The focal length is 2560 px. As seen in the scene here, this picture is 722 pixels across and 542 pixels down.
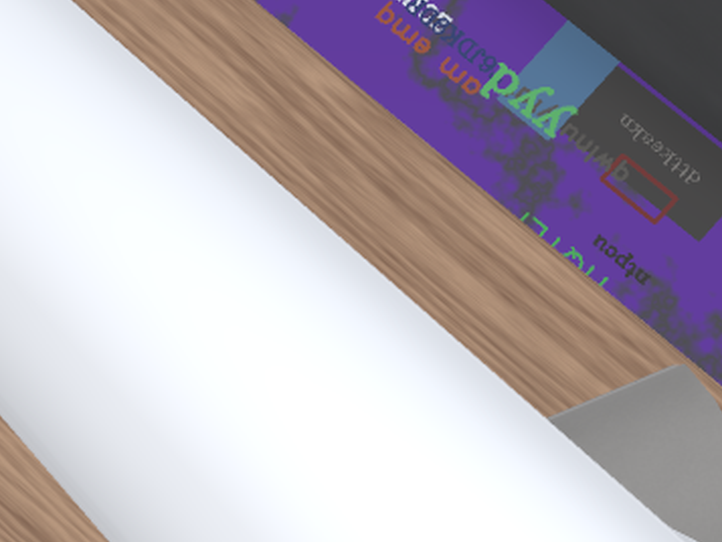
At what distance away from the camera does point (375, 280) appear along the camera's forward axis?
35.9cm

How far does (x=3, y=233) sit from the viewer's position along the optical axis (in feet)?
1.235

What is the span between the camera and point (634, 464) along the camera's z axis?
0.457 m

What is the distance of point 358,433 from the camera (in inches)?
12.83

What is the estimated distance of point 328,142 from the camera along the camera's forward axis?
2.043 ft

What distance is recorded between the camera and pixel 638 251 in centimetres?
157.9

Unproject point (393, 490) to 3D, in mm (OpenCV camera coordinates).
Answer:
(4, 27, 318)

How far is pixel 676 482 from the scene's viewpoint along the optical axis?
45.3 cm

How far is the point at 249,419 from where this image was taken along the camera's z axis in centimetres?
33.4

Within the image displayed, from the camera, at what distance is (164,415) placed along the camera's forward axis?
1.127 feet

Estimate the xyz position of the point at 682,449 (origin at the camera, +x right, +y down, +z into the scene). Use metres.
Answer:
(0.057, 0.032, 0.457)
